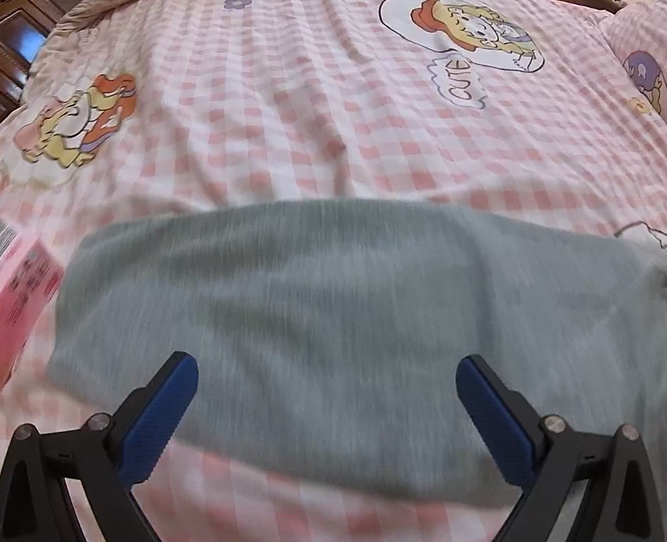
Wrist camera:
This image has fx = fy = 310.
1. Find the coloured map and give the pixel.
no coloured map in this image
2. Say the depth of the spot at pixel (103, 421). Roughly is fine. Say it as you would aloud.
sixty-one millimetres
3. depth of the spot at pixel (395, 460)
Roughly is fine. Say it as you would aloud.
one hundred forty-four millimetres
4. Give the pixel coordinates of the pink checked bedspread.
(287, 121)
